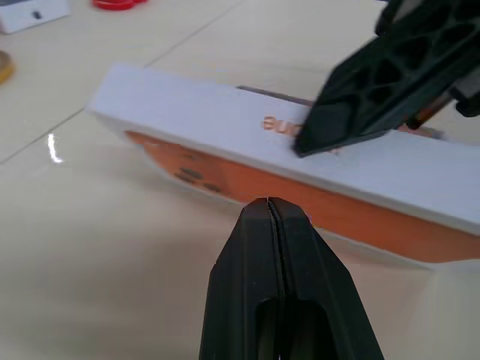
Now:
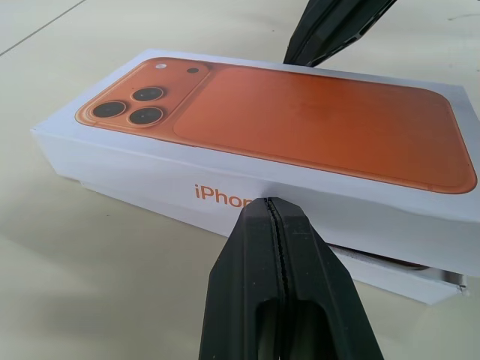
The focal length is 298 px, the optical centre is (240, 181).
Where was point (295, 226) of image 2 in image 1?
on the gripper
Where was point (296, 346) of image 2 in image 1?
on the gripper
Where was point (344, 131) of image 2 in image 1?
hidden
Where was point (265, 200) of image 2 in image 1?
on the gripper
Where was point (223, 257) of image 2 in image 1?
on the gripper
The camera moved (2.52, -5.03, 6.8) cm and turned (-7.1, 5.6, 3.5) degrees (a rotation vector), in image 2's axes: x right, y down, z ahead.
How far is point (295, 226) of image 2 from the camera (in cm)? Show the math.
In image 1: it moves with the camera, so can't triangulate
Depth: about 7.5 cm
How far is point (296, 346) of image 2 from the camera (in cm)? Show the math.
In image 1: it moves with the camera, so can't triangulate
Depth: about 6.1 cm
